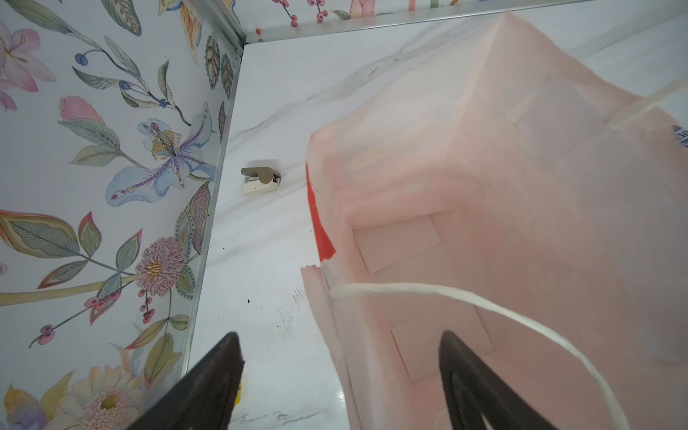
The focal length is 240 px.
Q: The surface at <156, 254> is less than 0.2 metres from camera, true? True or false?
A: false
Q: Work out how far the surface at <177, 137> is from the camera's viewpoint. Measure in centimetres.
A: That's 42.2 centimetres.
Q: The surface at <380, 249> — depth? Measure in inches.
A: Roughly 13.7 inches from the viewpoint.
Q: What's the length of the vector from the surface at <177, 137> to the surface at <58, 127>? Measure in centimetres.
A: Estimated: 15.2 centimetres.
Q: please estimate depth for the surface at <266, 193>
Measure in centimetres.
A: About 41.5 centimetres from the camera.
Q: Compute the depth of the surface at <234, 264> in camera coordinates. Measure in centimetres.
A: Maybe 40.6 centimetres.
